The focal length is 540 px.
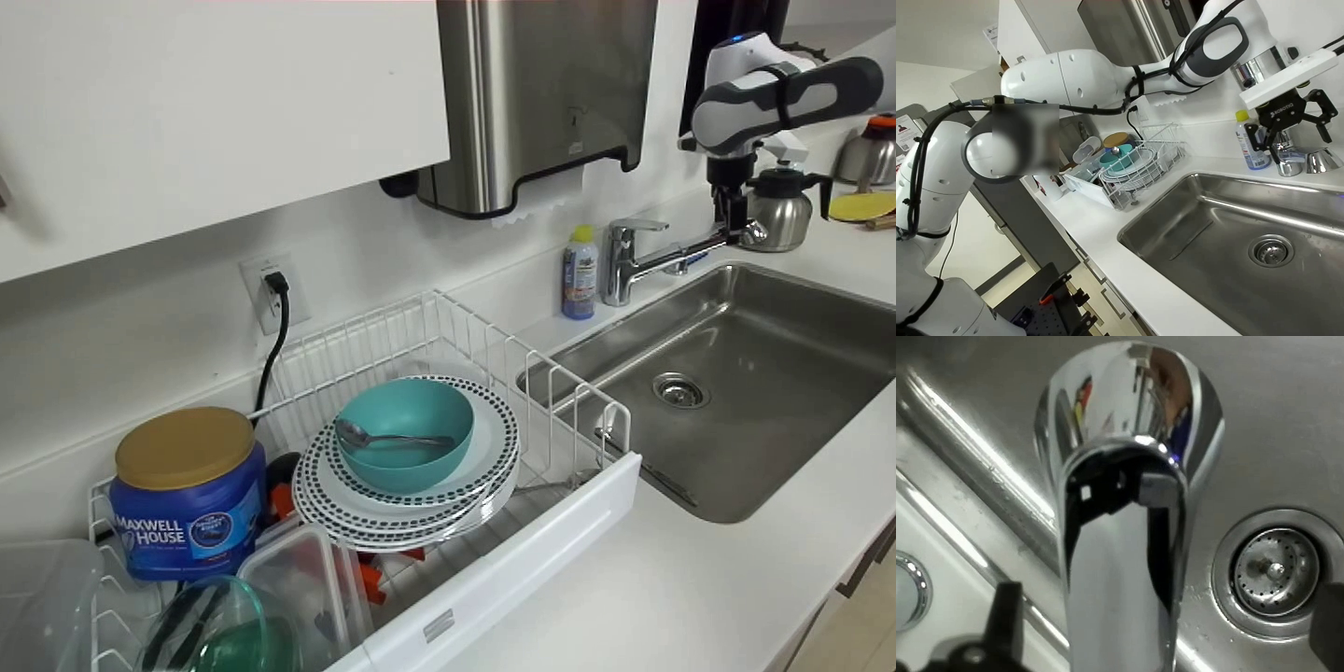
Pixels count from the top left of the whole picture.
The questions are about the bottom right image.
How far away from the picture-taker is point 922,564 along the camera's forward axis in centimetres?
32.5

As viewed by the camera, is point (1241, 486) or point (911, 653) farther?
point (1241, 486)

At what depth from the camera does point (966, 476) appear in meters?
0.43

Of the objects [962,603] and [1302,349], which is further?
[1302,349]

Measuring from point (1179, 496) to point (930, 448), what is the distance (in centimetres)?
31.6

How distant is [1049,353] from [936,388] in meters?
0.10

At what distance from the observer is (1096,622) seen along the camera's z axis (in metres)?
0.17

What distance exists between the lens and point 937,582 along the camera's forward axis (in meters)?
0.33

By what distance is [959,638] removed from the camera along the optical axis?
0.33 meters

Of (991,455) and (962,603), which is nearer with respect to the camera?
(962,603)

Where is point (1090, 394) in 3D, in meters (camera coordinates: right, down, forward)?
(-0.009, -0.032, 0.159)

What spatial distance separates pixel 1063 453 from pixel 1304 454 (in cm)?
35.8

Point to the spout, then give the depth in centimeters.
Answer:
(1123, 592), 16.1 centimeters

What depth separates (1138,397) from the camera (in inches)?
6.13

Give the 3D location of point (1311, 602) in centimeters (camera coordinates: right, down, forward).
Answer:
(16.6, 8.6, 48.4)

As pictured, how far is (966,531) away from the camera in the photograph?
0.36 metres

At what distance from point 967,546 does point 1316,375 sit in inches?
12.25

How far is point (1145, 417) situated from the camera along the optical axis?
15.1cm
